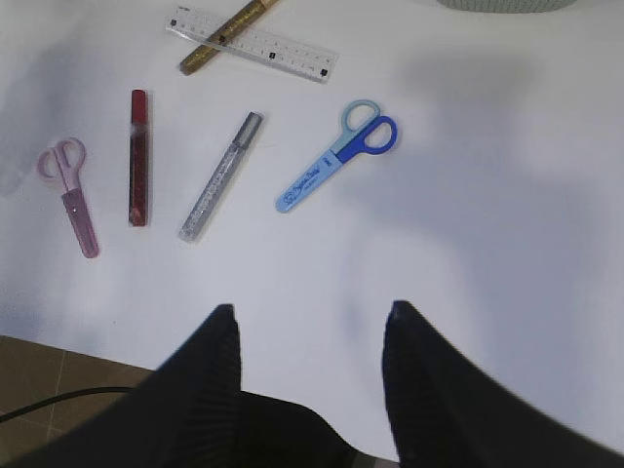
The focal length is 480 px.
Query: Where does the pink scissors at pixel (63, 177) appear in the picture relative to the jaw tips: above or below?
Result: In the picture, the pink scissors at pixel (63, 177) is above the jaw tips.
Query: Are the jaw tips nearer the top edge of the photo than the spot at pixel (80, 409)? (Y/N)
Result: Y.
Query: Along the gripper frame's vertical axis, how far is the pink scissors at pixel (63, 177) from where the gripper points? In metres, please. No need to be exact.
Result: In gripper coordinates, the vertical correction needed to align with the pink scissors at pixel (63, 177) is 0.09 metres down.
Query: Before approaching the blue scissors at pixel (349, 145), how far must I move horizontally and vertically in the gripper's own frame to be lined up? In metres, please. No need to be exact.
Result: Move the gripper 0.04 metres right and 0.04 metres down.
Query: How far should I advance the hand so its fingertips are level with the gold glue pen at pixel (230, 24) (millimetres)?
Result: About 378 millimetres, forward only.
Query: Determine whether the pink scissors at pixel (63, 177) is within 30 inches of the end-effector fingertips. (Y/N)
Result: Y
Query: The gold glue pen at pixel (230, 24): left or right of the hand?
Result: The answer is left.
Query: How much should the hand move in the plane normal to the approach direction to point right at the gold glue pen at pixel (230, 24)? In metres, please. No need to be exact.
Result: Aligning the claw with the gold glue pen at pixel (230, 24) in the end effector's frame takes 0.06 metres left and 0.05 metres up.
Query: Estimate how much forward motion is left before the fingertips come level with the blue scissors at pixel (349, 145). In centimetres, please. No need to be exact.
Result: 29 centimetres forward.
